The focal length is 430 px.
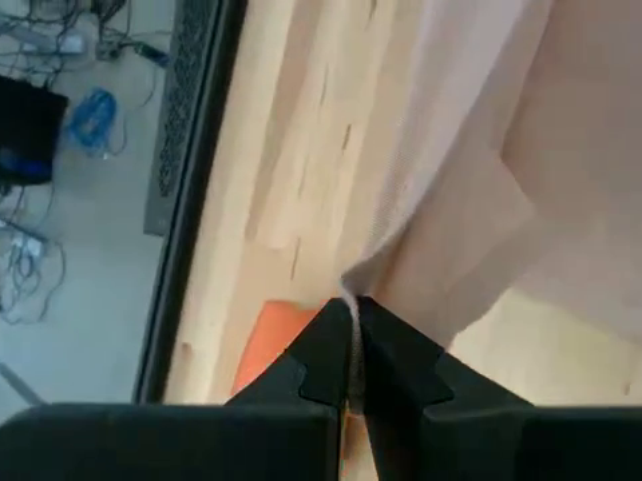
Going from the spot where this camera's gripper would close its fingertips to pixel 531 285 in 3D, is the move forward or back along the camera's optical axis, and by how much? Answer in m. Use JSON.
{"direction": "forward", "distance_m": 0.125}

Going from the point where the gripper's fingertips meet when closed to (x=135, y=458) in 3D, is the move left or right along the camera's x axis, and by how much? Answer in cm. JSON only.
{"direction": "left", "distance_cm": 2.3}

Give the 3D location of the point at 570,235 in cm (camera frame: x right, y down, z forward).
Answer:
(12.9, -0.2, 22.6)

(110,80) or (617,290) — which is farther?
(110,80)

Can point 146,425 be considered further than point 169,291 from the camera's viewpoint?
No

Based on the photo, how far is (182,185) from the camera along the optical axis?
1.214 ft

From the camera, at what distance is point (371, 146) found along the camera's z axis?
295 millimetres

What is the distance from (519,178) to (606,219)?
0.047m

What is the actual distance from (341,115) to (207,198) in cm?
14.2

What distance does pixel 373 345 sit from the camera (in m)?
0.082

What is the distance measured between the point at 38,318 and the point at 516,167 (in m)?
2.510

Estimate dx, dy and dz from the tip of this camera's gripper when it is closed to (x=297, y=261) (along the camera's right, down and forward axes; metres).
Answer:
(-0.025, -0.005, 0.210)

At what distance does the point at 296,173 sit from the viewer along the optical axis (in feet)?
1.074

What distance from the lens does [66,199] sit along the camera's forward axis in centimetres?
213.4

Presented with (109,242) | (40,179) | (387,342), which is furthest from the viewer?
(40,179)

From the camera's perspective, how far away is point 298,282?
1.038ft

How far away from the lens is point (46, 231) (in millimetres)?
2208

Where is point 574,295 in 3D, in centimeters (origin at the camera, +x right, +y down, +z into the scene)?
(13.0, 2.8, 22.3)

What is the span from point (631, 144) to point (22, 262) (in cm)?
275.9

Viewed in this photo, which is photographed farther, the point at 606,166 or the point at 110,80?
the point at 110,80

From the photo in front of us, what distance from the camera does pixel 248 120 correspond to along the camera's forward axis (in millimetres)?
359

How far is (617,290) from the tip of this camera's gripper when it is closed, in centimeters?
17.2

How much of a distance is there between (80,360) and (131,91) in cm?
123.6

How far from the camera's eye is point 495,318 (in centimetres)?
24.2

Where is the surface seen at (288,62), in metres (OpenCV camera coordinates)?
(-0.026, -0.141, 0.341)

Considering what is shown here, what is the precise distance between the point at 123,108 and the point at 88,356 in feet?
3.684

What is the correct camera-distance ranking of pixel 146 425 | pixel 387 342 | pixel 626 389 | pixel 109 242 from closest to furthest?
pixel 146 425, pixel 387 342, pixel 626 389, pixel 109 242
